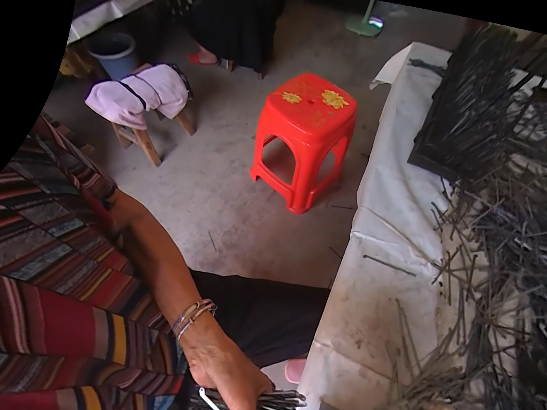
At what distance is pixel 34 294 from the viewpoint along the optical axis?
0.177 meters

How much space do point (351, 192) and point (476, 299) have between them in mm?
795

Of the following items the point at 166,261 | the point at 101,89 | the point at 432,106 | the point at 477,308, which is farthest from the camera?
the point at 101,89

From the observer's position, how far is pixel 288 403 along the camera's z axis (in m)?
0.260

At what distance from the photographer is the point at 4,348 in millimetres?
169

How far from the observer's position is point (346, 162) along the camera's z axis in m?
1.293

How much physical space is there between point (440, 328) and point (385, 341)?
0.354 feet

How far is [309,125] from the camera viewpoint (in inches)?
31.95

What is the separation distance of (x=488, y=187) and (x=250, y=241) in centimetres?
86.9

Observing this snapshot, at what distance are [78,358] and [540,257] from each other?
2.505 ft

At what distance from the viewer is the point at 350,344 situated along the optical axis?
40.8cm

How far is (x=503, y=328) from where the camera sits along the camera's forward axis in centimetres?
42.8

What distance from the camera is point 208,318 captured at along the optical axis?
294 millimetres

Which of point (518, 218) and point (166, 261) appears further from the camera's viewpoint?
point (518, 218)

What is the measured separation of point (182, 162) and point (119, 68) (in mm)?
768

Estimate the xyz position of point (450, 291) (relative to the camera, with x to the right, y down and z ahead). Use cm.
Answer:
(34.0, 16.6, 45.4)

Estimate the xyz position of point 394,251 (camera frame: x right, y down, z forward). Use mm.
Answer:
(250, 96, 489)

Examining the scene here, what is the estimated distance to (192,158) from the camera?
1.346m

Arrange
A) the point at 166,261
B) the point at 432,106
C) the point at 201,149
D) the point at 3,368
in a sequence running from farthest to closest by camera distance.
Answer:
the point at 201,149 > the point at 432,106 > the point at 166,261 > the point at 3,368

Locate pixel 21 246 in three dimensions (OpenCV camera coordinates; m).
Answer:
(-0.192, 0.031, 0.180)

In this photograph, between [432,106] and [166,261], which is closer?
[166,261]

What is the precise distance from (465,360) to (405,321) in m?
0.104

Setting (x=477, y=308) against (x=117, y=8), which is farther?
(x=117, y=8)
